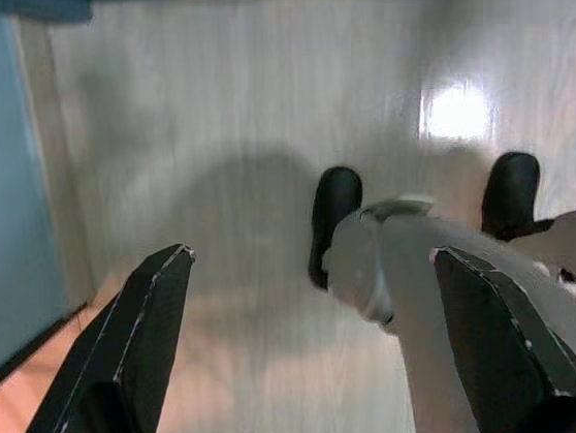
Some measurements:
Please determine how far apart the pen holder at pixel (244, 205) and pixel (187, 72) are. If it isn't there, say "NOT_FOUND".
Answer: NOT_FOUND
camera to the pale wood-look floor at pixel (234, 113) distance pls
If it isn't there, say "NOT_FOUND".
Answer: 613 mm
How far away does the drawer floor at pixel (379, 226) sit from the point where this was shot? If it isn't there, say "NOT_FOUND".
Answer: NOT_FOUND
